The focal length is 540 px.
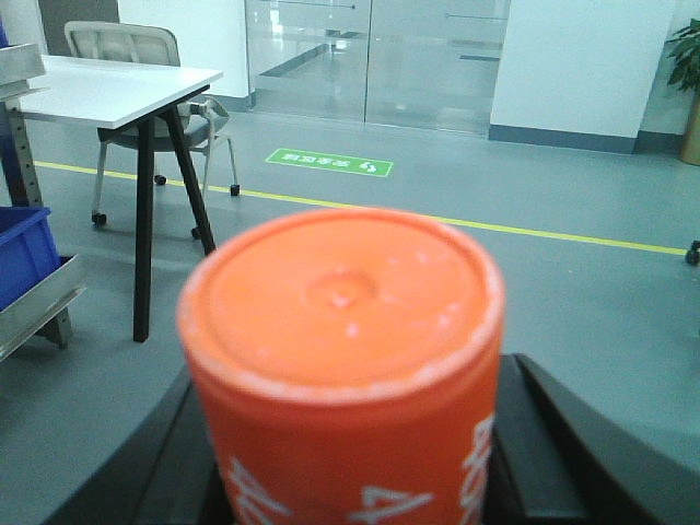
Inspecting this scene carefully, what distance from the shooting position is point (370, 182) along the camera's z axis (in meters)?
3.16

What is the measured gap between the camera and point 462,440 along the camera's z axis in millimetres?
70

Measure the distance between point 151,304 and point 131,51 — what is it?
37.98 inches

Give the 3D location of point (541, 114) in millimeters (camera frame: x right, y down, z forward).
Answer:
(1378, -938, 3909)

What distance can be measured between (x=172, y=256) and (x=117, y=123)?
98.4 centimetres

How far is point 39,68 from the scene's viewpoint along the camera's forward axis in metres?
1.29

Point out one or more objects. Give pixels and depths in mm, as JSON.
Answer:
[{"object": "orange capacitor", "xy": [345, 329], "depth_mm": 71}, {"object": "grey floor", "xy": [613, 307], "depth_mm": 2115}]

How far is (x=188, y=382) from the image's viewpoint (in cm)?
10.6

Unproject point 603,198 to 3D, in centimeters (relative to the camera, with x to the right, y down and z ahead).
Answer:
(145.4, -26.5, 312.9)

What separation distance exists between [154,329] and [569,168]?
283.6 cm

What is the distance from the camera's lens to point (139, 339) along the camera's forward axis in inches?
70.43

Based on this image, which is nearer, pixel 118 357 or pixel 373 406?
pixel 373 406

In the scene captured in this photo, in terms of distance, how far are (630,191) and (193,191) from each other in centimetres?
258.6

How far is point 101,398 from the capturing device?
1.55 meters

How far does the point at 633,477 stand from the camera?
0.253 feet

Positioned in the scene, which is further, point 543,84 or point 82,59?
point 543,84

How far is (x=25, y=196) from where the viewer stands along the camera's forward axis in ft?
4.77

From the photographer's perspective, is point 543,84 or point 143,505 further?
point 543,84
